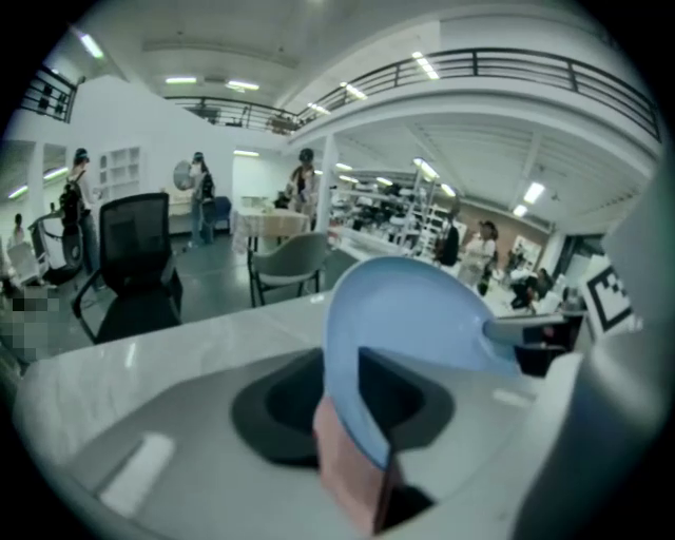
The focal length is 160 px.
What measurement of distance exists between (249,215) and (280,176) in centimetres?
492.9

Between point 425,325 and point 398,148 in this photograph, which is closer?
point 425,325

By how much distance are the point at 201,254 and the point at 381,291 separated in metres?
2.959

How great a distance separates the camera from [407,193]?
194.9 cm

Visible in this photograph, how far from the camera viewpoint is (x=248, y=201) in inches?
185.91

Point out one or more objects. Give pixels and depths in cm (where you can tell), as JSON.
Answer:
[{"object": "pink plate", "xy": [349, 474]}, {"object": "blue plate", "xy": [411, 316], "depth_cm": 15.3}]

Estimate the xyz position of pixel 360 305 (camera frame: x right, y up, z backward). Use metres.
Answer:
(0.019, -0.031, -0.142)

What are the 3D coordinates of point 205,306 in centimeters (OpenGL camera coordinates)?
(-128.6, -33.8, -123.5)

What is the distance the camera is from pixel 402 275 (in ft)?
0.551

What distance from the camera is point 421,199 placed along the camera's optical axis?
1.988m

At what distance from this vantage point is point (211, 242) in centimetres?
251.2

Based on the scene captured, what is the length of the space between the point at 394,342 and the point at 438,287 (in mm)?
88

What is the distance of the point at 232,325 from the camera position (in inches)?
10.12

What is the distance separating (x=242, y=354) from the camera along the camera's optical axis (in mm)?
212

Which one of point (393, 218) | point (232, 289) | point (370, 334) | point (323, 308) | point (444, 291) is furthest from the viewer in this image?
point (393, 218)

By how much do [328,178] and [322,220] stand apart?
0.903 metres

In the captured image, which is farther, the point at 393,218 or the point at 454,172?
the point at 454,172

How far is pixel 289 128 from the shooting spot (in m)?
3.885
